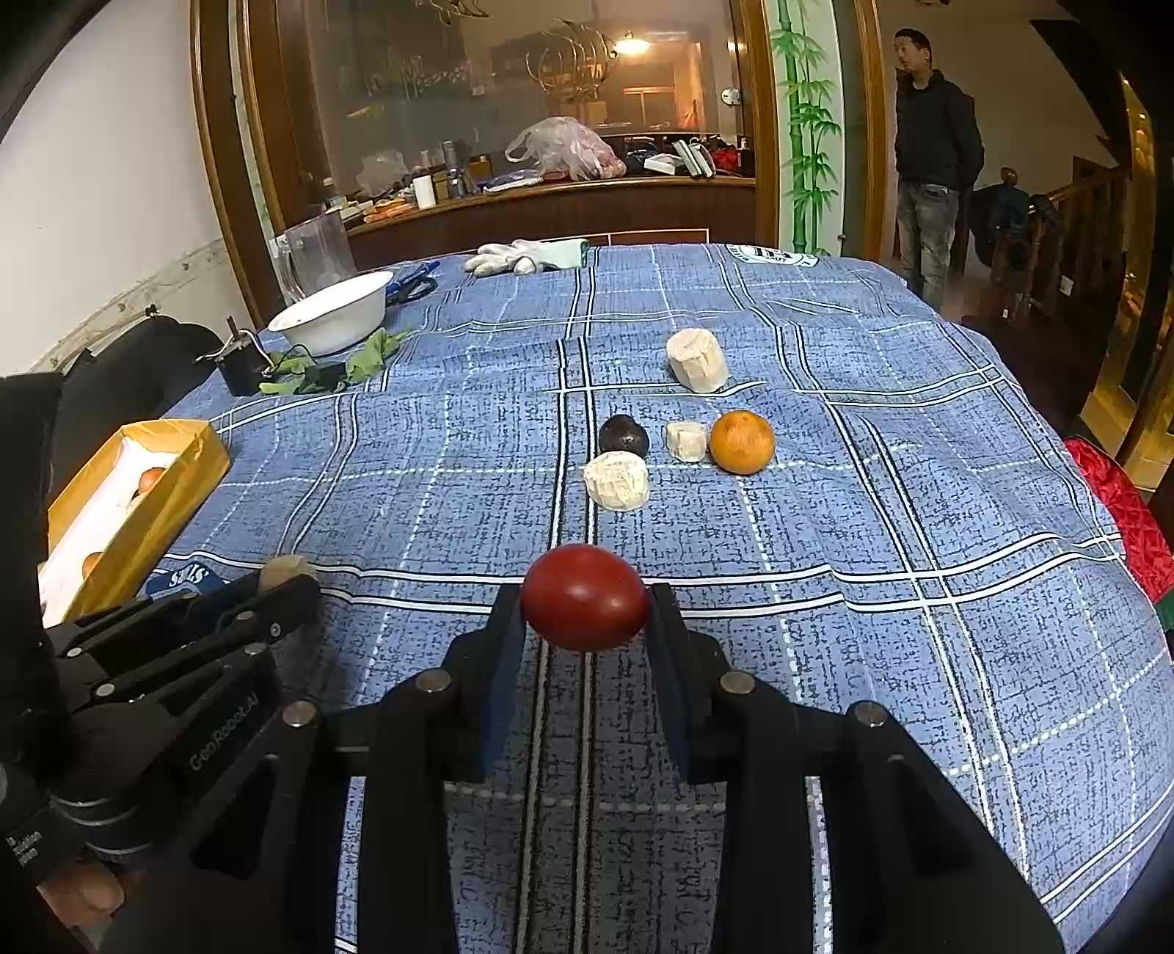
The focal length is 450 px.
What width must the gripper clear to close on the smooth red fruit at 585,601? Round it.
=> approx. 3 cm
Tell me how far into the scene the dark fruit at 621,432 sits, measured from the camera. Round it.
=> approx. 22 cm
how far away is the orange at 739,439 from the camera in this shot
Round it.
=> approx. 20 cm
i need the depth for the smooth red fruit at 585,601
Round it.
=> approx. 10 cm
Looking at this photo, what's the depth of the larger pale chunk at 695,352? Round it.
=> approx. 25 cm
